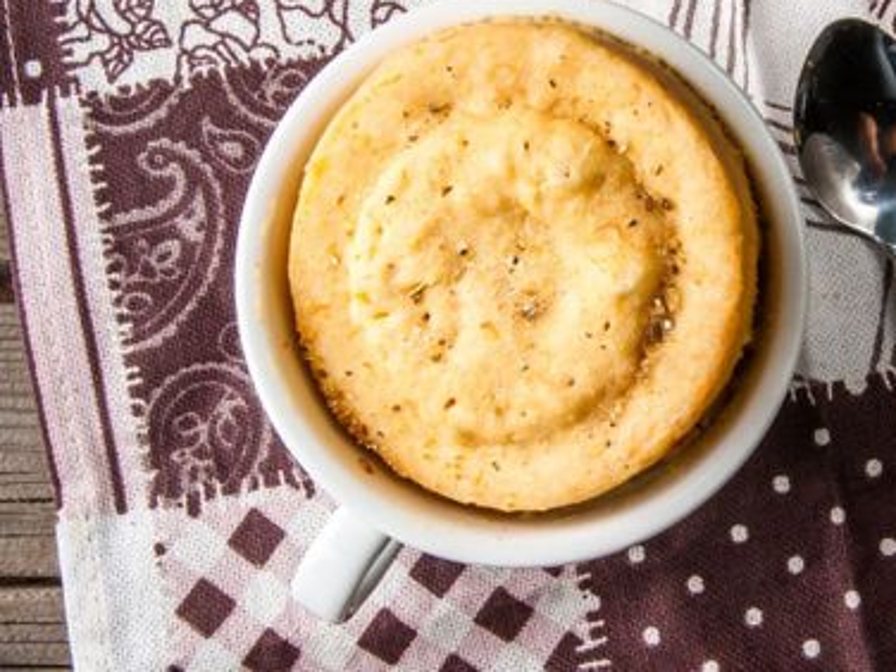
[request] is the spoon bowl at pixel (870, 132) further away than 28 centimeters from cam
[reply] yes
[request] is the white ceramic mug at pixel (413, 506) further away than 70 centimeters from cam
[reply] no
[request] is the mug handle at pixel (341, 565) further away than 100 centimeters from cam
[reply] no
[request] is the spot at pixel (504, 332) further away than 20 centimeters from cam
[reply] yes
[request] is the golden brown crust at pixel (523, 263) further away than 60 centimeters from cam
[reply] no
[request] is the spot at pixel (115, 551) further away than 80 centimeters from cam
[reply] no
